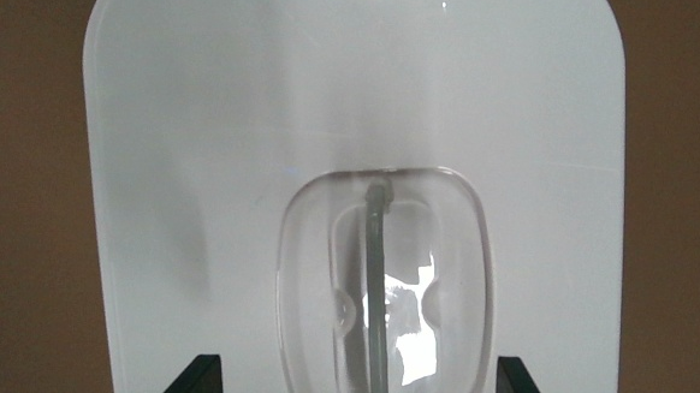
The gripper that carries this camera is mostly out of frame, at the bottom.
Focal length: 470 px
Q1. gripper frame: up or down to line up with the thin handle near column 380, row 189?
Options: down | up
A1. up

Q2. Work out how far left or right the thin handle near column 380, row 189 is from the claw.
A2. right 0.7 cm

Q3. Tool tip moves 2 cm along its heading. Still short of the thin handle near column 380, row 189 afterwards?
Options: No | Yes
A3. Yes

